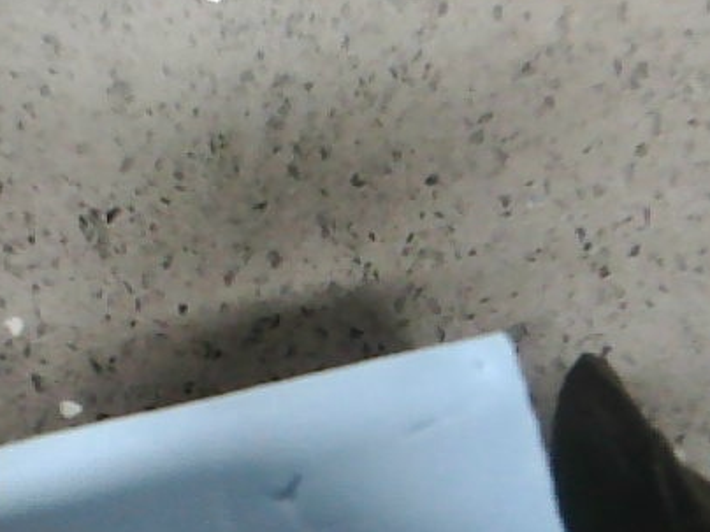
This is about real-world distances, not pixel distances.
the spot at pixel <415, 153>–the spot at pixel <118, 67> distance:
0.057 meters
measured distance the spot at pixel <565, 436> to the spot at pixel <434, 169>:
0.066 meters
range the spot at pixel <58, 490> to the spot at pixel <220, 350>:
0.063 meters
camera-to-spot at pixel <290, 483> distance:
0.091 meters
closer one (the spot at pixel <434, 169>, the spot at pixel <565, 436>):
The spot at pixel <565, 436>
